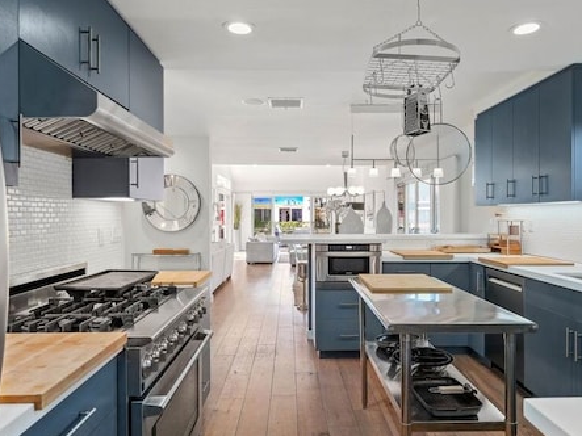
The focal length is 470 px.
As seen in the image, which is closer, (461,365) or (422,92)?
(422,92)

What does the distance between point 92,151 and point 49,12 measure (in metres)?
0.92

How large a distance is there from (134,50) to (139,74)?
0.50 ft

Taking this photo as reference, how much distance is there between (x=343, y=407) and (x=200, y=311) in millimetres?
1273

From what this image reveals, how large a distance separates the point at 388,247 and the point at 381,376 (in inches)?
103

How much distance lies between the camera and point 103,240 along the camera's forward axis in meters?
3.31

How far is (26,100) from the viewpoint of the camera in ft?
5.32

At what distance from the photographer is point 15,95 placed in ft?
5.18

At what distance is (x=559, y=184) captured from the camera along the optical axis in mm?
3395

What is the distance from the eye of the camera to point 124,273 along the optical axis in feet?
9.24

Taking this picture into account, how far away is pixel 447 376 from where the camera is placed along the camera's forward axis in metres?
2.48

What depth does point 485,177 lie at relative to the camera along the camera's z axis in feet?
15.2

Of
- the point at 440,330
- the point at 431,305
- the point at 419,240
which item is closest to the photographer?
the point at 440,330

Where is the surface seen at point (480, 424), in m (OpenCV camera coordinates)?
(0.79, 0.86, 1.95)

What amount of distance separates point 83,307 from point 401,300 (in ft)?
4.74

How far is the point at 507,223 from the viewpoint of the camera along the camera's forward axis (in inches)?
179

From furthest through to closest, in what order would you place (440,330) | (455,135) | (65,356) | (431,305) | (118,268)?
(455,135) > (118,268) > (431,305) > (440,330) > (65,356)

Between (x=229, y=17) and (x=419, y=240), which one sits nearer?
(x=229, y=17)

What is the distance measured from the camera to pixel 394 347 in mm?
2765

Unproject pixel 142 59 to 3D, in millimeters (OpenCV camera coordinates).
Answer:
(-895, -956, 2856)

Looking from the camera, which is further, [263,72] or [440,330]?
[263,72]

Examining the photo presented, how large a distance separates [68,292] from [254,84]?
2459 mm

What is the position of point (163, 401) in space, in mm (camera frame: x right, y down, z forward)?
(-457, 659, 1700)
